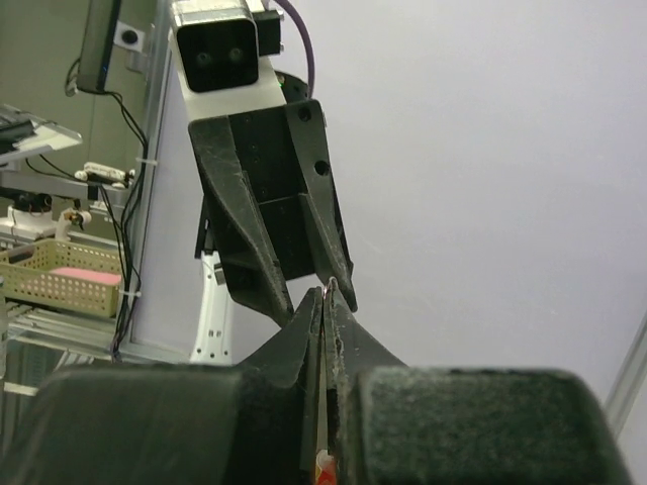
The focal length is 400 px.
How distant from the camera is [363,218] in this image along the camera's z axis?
0.756 m

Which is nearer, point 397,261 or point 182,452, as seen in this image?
point 182,452

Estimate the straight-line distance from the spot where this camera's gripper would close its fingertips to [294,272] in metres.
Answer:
0.095

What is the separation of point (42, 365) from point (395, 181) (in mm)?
718

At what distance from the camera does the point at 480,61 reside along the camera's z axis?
2.275 ft

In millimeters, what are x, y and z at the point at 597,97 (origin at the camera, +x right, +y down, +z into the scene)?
(484, -267, 698)

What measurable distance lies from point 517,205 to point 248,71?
65.8 cm

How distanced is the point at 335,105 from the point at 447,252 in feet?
1.139

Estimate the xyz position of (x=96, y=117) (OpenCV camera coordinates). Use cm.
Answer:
(-103.4, -58.1, 175.8)

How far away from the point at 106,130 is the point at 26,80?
0.445 m

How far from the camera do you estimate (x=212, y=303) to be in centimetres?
53.0

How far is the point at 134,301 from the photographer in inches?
30.85

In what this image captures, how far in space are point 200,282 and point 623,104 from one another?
850 millimetres

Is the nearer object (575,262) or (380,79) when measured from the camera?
(380,79)

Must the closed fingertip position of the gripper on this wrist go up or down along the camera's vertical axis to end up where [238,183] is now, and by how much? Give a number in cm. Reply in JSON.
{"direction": "up", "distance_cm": 5.1}

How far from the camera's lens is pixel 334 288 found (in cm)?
15.3

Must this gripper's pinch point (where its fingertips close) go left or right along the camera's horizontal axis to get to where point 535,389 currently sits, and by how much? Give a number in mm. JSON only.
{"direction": "right", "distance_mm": 18}

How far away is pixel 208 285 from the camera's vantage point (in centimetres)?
55.0

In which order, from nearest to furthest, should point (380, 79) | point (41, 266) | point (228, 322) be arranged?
point (228, 322), point (380, 79), point (41, 266)

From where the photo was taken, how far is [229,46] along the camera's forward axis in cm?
20.8

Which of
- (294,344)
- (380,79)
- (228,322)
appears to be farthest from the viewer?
(380,79)

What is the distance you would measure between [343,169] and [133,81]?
0.409 metres

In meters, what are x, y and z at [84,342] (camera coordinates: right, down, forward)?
(-0.480, 0.188, 0.775)

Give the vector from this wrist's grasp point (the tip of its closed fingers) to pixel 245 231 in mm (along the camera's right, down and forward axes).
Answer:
(-38, -26, 39)

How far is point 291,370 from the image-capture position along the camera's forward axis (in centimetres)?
7.5

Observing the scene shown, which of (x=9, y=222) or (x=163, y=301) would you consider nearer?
(x=163, y=301)

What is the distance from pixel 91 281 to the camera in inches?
33.65
